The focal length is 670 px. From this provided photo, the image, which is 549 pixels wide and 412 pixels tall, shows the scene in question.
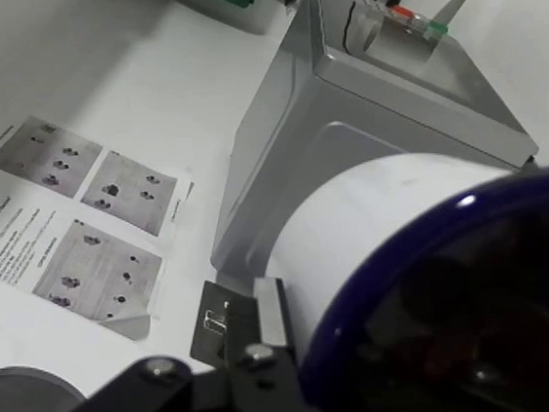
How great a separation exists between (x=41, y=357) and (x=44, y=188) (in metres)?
0.43

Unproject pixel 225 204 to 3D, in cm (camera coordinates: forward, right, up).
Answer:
(90.3, -6.8, 0.3)

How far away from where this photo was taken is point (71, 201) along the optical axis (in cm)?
83.2

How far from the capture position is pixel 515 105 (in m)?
0.86

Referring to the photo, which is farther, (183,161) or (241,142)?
(183,161)

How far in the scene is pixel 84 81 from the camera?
45.00 inches

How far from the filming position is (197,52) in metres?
1.54

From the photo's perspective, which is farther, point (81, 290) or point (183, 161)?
point (183, 161)

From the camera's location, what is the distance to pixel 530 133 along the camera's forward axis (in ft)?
2.61

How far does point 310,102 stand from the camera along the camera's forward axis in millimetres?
702

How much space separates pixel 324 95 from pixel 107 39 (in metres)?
0.80

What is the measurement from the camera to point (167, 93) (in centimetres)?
125.9

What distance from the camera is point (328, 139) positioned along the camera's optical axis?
2.359 ft

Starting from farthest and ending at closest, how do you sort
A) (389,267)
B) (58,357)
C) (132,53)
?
(132,53), (58,357), (389,267)

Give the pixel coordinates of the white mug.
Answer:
[361,217]

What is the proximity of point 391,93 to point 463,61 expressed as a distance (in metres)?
0.31

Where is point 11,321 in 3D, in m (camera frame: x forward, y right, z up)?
(0.447, -0.187, -0.082)

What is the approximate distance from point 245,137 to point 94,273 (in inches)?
13.90
